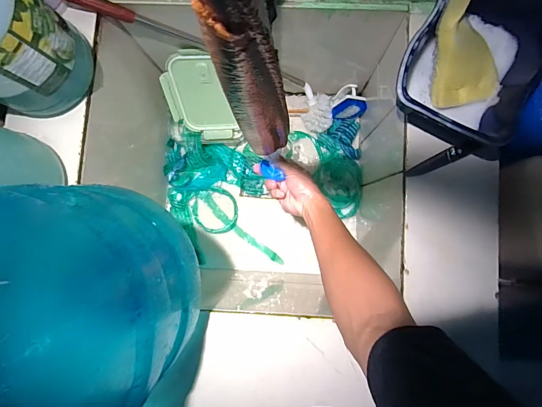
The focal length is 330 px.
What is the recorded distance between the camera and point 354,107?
775 millimetres

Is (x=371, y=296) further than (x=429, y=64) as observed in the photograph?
No

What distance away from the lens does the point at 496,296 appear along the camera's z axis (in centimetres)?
47.3

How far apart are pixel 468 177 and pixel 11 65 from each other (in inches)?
25.28

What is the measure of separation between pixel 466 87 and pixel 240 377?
1.693ft

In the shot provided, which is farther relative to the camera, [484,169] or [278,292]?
[278,292]

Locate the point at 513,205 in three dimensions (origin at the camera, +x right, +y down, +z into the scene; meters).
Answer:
(0.372, 0.003, 0.502)

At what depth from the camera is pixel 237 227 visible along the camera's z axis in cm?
86.2

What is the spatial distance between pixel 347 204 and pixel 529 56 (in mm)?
468

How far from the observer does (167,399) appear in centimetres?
48.3

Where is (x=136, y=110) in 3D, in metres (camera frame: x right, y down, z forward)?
(-0.324, -0.225, 0.808)

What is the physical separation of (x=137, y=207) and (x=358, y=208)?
0.569 metres

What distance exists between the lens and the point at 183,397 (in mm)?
487

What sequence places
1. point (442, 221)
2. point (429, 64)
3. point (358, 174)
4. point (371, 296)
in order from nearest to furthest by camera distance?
point (371, 296) < point (429, 64) < point (442, 221) < point (358, 174)

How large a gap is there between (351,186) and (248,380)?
50.0 cm

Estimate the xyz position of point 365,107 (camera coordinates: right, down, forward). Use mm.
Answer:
(227, -230, 784)

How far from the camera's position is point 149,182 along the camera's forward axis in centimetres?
86.6

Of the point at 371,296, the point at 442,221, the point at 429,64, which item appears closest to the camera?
the point at 371,296

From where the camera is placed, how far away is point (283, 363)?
1.594ft

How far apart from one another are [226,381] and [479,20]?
2.049 ft

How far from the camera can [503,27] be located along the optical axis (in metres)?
0.454

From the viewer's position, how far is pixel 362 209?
0.840 m

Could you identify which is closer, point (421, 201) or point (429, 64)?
point (429, 64)
